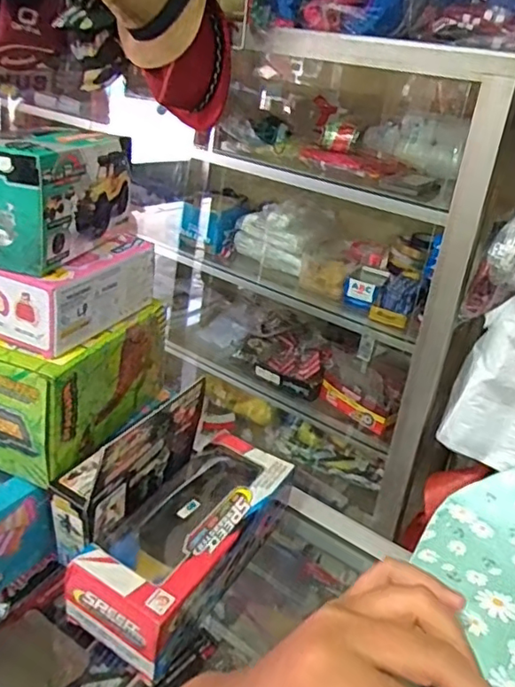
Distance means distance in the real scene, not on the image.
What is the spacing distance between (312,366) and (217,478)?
0.667 m

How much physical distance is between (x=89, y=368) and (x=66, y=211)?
0.396ft

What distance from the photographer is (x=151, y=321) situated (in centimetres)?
51.8

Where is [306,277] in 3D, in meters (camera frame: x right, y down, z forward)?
(0.094, -0.129, 1.077)

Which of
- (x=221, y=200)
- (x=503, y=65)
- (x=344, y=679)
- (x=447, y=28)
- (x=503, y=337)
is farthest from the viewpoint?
(x=221, y=200)

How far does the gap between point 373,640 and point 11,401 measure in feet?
0.989

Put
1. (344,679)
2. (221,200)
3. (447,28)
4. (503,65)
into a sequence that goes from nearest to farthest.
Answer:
(344,679) < (503,65) < (447,28) < (221,200)

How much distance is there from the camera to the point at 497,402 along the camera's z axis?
88.3cm

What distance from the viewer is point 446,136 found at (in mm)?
1051

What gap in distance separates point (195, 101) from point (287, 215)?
0.275m

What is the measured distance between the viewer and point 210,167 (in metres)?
1.477

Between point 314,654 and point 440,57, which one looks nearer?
point 314,654

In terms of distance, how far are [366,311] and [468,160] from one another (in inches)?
13.33

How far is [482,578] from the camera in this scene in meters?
0.301

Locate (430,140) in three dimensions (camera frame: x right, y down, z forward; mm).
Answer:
(337, -395, 1056)

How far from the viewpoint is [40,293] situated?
1.332 feet

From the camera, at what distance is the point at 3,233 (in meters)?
0.397

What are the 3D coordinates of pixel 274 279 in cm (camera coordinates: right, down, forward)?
(3.5, -13.3, 115.9)

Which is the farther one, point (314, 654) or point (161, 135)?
point (161, 135)

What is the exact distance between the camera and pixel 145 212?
110.02 inches

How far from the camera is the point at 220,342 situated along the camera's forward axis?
1.297 m

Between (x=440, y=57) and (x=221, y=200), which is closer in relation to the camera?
(x=440, y=57)

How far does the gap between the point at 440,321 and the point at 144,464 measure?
561 mm
